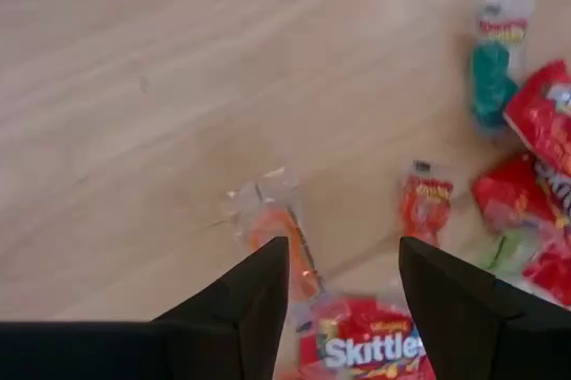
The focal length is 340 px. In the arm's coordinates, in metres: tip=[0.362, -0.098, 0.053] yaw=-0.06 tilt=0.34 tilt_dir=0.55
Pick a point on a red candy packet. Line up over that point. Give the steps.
Red candy packet: pixel (554, 115)
Going straight down, the gripper lands at: (297, 213)
Offset right in the image ≈ 0.127 m
Offset up in the image ≈ 0.048 m
Image right, in the arm's axes = (cos(yaw), sin(yaw)) = (cos(-0.06), sin(-0.06)) = (0.998, -0.060)
Image up, in the arm's axes = (-sin(yaw), cos(yaw)) = (0.060, 0.998)
Move = offset right × image right + offset up × image up = 0.127 × (0.998, -0.060) + 0.048 × (0.060, 0.998) = (0.130, 0.040) m
New position = tip + move = (0.362, -0.098) + (0.130, 0.040) = (0.492, -0.058) m
Length of the move = √(0.130² + 0.040²) = 0.136 m
Already lined up (within 0.02 m)? 0.136 ≥ 0.02, so no
